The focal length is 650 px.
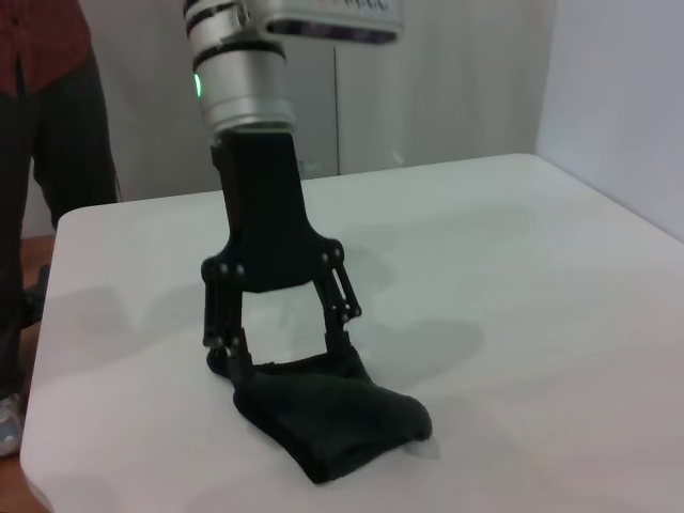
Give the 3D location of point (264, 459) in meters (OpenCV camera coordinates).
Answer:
(-0.052, 0.123, 0.399)

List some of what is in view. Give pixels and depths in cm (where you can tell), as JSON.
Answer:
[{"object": "rag", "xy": [337, 422], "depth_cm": 40.3}, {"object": "person", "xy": [43, 160]}]

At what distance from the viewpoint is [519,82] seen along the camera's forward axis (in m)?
1.008

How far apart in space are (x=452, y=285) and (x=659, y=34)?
1.072 ft

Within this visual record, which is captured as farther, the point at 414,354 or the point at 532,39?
the point at 532,39

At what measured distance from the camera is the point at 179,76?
160.8 centimetres

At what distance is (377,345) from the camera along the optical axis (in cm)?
50.0

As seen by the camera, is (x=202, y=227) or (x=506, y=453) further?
(x=202, y=227)

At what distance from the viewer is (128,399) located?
0.446 metres

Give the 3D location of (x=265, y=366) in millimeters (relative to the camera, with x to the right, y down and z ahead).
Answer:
(-58, 75, 455)

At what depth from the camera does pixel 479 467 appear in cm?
39.5

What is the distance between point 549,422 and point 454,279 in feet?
0.606

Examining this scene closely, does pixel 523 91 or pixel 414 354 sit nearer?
pixel 414 354

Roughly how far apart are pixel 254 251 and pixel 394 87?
1.152m

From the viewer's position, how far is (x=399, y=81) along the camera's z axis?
4.685 feet

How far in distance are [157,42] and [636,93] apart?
121.3 centimetres

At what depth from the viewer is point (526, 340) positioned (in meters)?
0.510

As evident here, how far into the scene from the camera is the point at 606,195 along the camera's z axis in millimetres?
747
